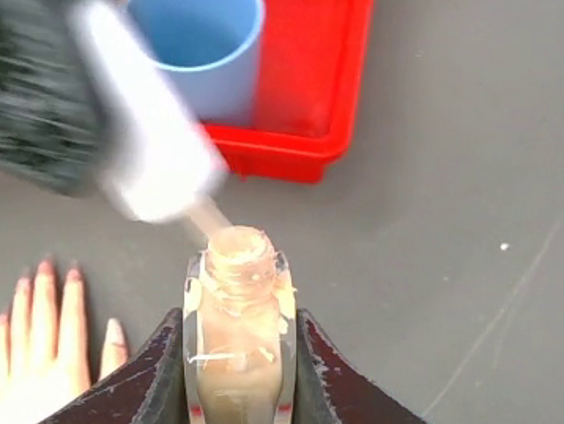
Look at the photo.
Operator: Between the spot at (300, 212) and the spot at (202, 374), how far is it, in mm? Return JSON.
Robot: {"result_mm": 372}
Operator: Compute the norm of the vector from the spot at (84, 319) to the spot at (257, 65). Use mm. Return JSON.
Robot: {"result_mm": 212}
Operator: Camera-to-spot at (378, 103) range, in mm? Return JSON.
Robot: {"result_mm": 519}
